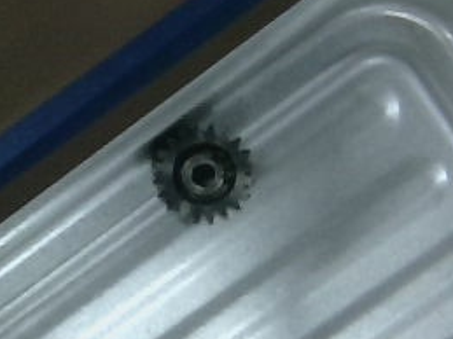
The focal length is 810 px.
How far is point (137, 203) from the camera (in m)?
0.181
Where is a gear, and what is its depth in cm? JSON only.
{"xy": [200, 166], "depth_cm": 17.3}
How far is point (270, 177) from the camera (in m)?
0.181
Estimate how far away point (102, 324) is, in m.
0.185
